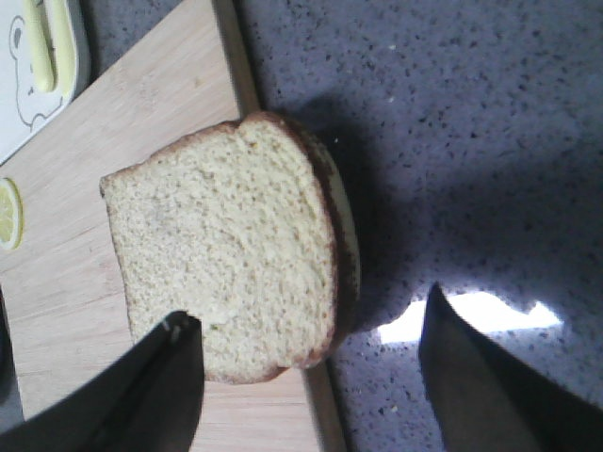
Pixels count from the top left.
- sideways alignment to the cutting board near 183,82: left 6 centimeters
- measured fingertip distance to the lemon: 34 centimeters
- gripper line to the cutting board near 183,82, vertical (wrist cam): up 5 centimeters
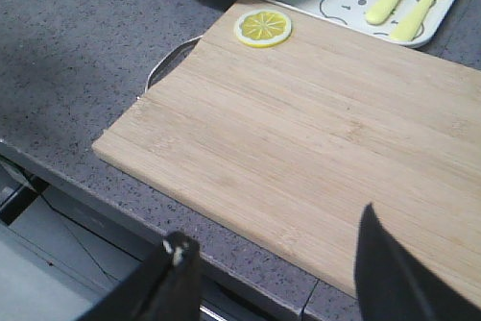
- sideways alignment to the lemon: left 1 centimeter
- measured fingertip distance to the cutting board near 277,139: 28 centimeters
